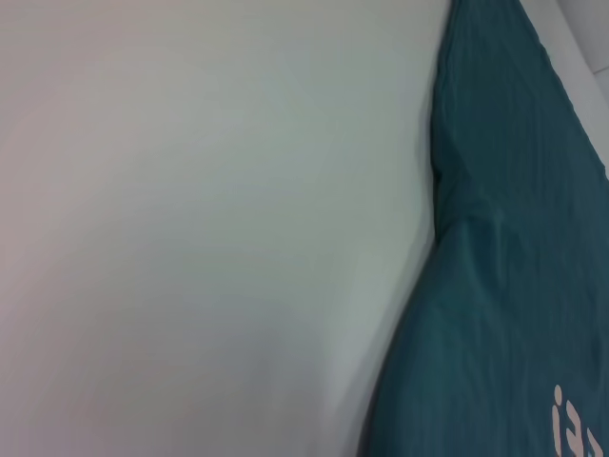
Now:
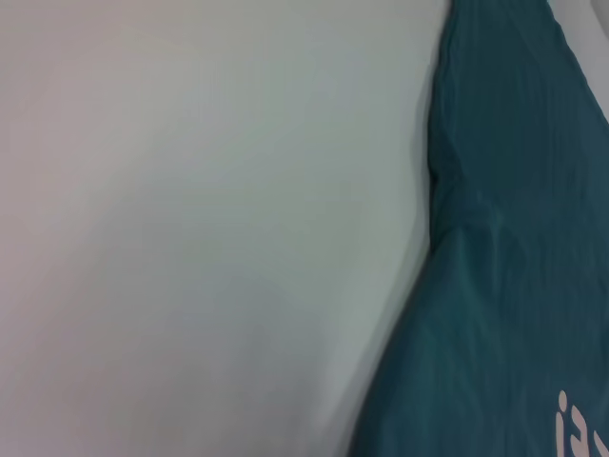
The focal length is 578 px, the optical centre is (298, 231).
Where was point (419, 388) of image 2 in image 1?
[431, 361]
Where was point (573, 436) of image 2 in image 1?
[568, 430]
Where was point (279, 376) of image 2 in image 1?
[307, 336]
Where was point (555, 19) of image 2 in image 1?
[540, 42]
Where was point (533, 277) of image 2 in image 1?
[528, 277]
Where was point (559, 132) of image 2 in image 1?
[547, 148]
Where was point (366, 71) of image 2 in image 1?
[376, 73]
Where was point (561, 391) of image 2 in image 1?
[557, 386]
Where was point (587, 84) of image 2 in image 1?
[571, 107]
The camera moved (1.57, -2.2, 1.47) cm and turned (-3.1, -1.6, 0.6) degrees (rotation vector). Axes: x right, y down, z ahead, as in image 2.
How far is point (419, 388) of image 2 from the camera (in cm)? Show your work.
Same point in image 1: (431, 361)
Lens distortion: small
Without the rotation = (431, 361) rotated by (3.1, 1.6, -0.6) degrees = (448, 328)
Parallax in y = 328 - 388 = -60 px
Pixels from centre = 328 - 231 = 97 px
Depth = (focal length * move down - pixels from centre * move ahead) / parallax = (578 * (-2.2) - 97 * 1.47) / (-60) = (-1271.6 - 142.59) / (-60) = -1414.19 / (-60) = 23.6 cm
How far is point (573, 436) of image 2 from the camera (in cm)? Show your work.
Same point in image 1: (568, 430)
Lens distortion: small
Without the rotation = (568, 430) rotated by (3.1, 1.6, -0.6) degrees = (585, 395)
Parallax in y = 395 - 436 = -41 px
Pixels from centre = 395 - 231 = 164 px
Depth = (focal length * move down - pixels from centre * move ahead) / parallax = (578 * (-2.2) - 164 * 1.47) / (-41) = (-1271.6 - 241.08) / (-41) = -1512.68 / (-41) = 36.9 cm
